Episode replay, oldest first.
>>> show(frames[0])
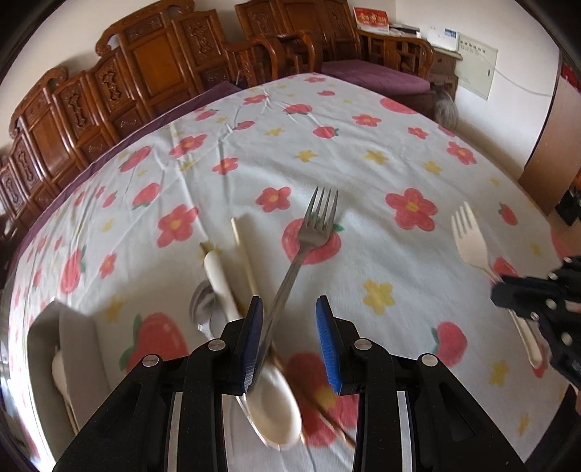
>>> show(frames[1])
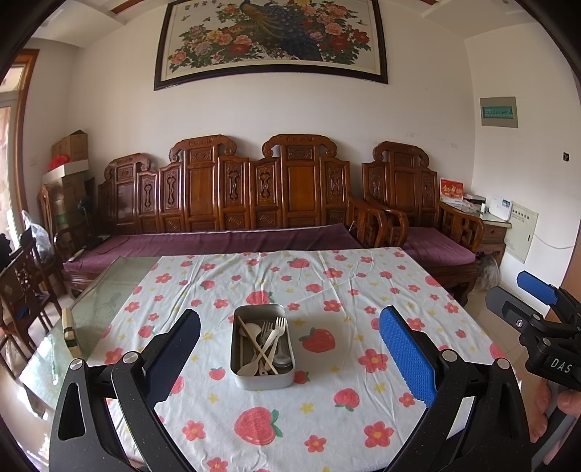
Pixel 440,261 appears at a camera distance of 102 centimetres.
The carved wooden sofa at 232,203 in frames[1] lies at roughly 146 centimetres from the camera.
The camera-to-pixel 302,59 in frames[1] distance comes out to 116 centimetres.
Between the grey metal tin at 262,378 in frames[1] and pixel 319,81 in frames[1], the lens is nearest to the grey metal tin at 262,378 in frames[1].
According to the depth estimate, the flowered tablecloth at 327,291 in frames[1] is 67 centimetres from the camera.
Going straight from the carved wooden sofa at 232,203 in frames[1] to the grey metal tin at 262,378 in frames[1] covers 128 centimetres.
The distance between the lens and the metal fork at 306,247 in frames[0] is 18 centimetres.
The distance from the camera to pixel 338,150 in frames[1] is 146 centimetres.
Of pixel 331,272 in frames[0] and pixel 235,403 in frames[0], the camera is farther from pixel 331,272 in frames[0].
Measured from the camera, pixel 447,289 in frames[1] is 111 centimetres away.
